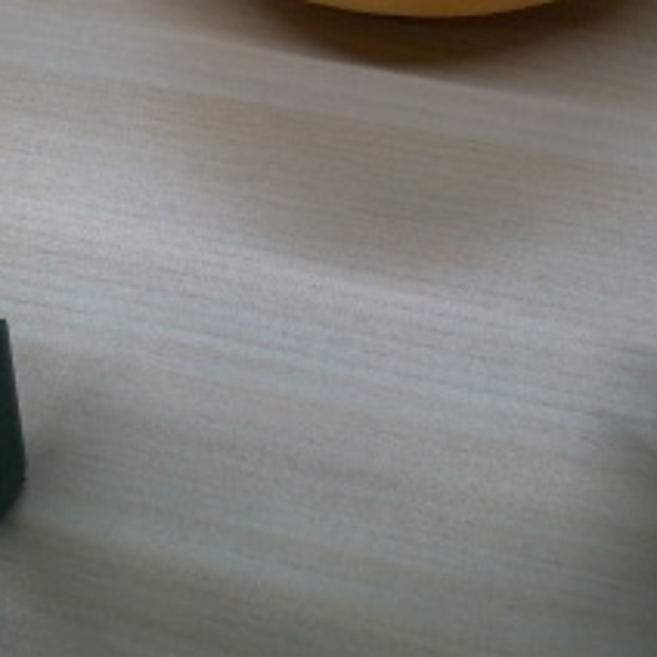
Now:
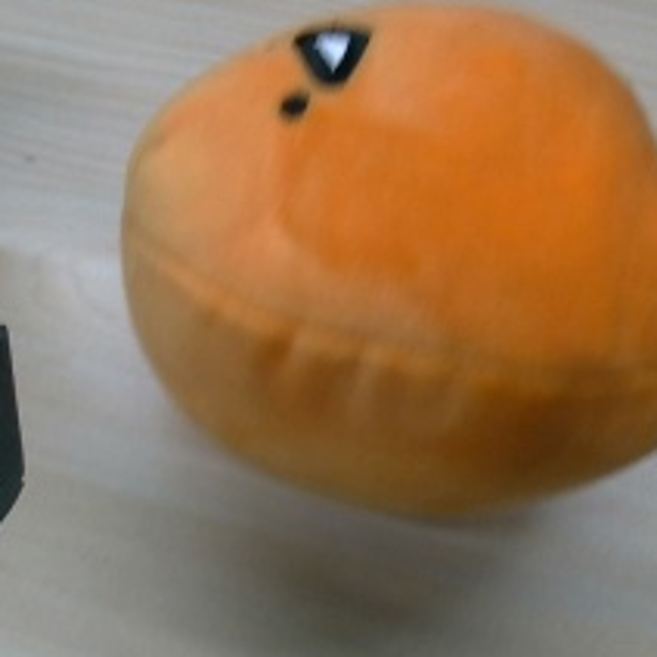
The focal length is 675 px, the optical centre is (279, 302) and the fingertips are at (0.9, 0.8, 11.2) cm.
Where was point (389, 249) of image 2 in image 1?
out of view
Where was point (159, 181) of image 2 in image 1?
out of view
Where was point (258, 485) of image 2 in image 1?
[246, 48]
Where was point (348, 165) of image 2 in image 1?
out of view
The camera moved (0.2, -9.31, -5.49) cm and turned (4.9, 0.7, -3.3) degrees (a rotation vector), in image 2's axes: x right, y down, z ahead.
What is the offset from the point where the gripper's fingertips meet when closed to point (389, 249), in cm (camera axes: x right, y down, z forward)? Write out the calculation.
Match in image 1: out of view, so can't triangulate
Estimated depth ≈ 11.5 cm
Right of the camera = (x - centre x) · depth / focal length = (389 - 279) · 11.5 / 675 = 1.9 cm
Down from the camera = (y - centre y) · depth / focal length = (249 - 302) · 11.5 / 675 = -0.9 cm
Offset = (right, down, depth) - fingertips = (1.9, -0.9, 11.5) - (0.9, 0.8, 11.2) = (1.0, -1.7, 0.3) cm
Between the fingers? maybe
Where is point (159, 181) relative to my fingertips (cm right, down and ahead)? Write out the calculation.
Match in image 1: out of view, so can't triangulate
Estimated depth ≈ 13.4 cm
Right of the camera = (x - centre x) · depth / focal length = (159 - 279) · 13.4 / 675 = -2.4 cm
Down from the camera = (y - centre y) · depth / focal length = (181 - 302) · 13.4 / 675 = -2.4 cm
Offset = (right, down, depth) - fingertips = (-2.4, -2.4, 13.4) - (0.9, 0.8, 11.2) = (-3.3, -3.2, 2.2) cm
Between the fingers? no
